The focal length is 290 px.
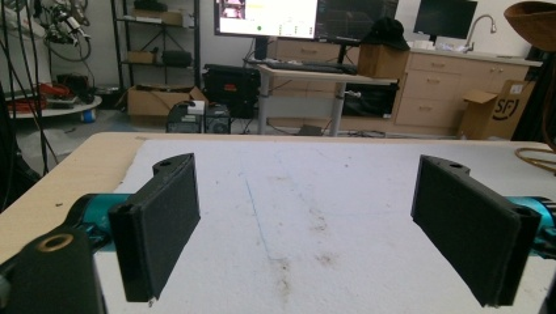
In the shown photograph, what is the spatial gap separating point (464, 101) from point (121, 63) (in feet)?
10.828

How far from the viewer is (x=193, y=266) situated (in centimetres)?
20.6

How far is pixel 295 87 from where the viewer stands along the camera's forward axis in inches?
103.20

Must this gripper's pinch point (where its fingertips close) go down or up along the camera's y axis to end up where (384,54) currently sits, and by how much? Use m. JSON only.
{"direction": "up", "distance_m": 0.568}

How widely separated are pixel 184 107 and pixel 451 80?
2.535m

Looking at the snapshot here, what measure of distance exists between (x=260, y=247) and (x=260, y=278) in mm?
31

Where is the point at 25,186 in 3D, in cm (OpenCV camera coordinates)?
(-79.3, 9.2, 88.6)

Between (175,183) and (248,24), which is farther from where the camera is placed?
(248,24)

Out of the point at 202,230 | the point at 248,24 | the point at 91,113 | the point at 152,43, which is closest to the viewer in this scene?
the point at 202,230

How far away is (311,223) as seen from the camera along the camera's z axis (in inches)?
10.58

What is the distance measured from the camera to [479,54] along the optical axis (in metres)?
2.760

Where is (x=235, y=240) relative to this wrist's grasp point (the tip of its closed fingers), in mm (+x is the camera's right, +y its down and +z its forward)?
(-45, 62, 123)

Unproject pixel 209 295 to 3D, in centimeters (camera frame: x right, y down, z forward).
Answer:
(-4.5, 9.0, 18.4)

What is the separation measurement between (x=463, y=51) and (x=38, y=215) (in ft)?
11.743

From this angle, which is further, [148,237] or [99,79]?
[99,79]

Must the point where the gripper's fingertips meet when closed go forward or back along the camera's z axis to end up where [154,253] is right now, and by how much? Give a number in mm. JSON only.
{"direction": "back", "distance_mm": 44}

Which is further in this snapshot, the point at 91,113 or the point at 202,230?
the point at 91,113

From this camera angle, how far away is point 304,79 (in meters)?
1.466

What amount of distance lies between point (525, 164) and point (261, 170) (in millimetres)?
460

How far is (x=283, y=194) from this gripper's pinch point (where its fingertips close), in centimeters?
20.3

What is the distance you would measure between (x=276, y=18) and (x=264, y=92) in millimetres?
433

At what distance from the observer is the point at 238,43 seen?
2.840 m

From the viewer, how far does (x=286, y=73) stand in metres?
1.418

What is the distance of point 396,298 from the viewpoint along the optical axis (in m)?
0.195

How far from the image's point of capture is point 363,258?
0.755 ft

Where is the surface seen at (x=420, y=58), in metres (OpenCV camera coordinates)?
(1.329, -0.928, 2.647)

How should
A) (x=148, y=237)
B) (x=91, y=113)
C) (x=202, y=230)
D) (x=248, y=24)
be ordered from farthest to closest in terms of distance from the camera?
(x=91, y=113)
(x=248, y=24)
(x=202, y=230)
(x=148, y=237)
